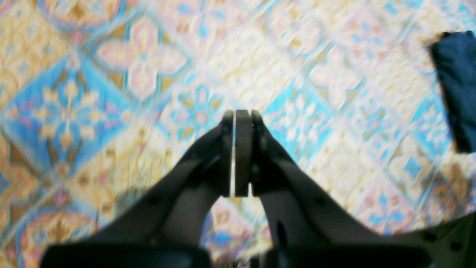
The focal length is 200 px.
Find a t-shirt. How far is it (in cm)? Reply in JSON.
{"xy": [457, 89], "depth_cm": 34.1}
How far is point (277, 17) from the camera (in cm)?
26.3
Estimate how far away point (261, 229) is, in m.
0.225
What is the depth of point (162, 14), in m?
0.222
